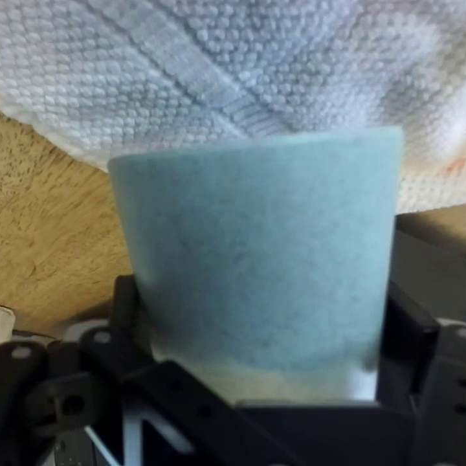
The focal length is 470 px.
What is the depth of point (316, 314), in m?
0.12
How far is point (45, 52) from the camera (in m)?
0.16
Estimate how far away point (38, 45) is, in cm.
15.8
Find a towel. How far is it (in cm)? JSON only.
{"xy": [201, 72], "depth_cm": 17.1}
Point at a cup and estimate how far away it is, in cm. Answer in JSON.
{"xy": [266, 252], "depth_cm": 11.6}
